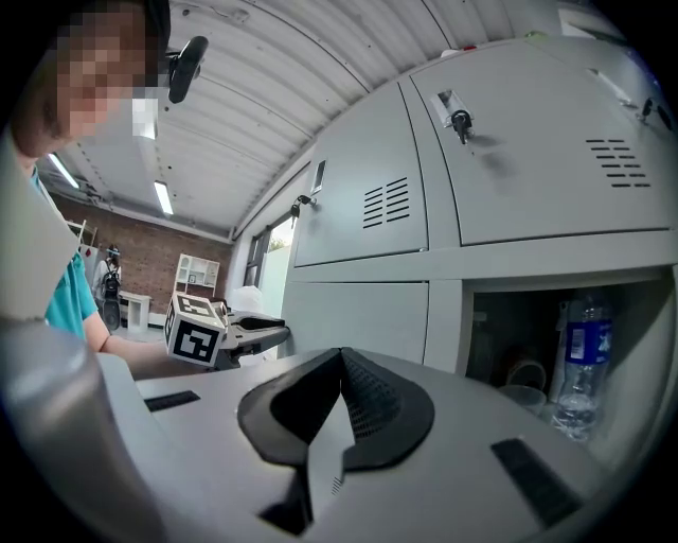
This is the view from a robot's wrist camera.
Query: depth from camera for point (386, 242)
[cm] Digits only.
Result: 18
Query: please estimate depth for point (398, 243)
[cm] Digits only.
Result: 17
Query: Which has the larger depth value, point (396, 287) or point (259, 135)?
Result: point (259, 135)
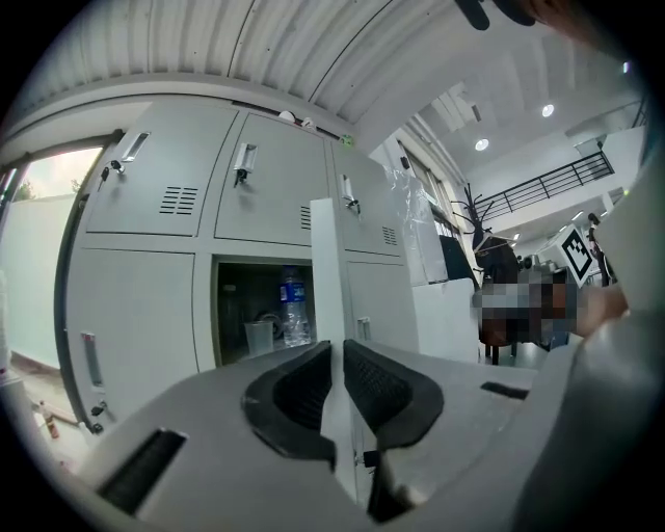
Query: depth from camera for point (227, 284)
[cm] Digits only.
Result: 43
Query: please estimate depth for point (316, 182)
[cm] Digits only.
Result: 40
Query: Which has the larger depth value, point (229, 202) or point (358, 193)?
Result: point (358, 193)
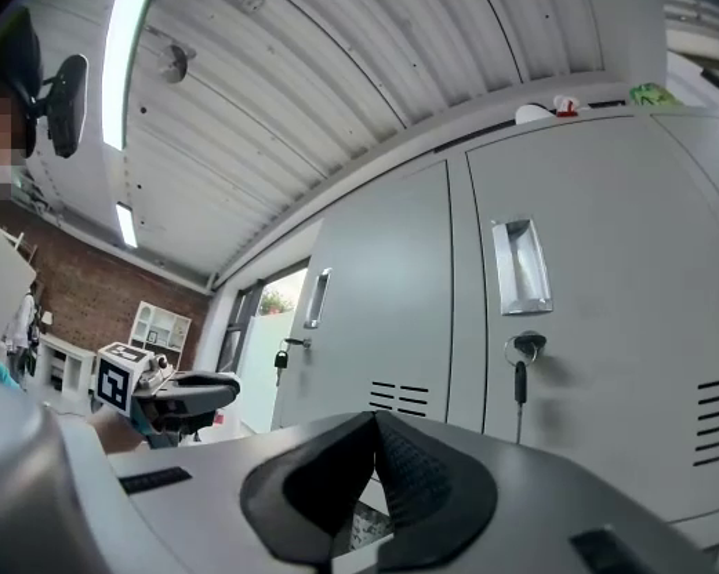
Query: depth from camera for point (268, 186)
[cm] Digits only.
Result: 165
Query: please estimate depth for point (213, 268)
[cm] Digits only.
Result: 300
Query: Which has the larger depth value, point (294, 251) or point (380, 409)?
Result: point (294, 251)
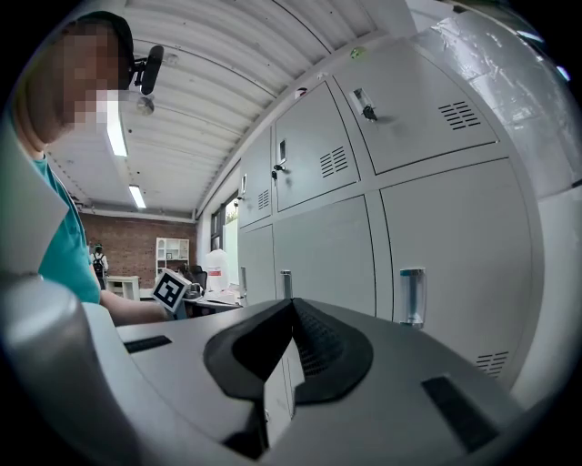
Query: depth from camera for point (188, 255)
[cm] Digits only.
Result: 337
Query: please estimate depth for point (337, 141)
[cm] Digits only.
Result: 29
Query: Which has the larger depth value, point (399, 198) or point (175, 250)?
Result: point (175, 250)
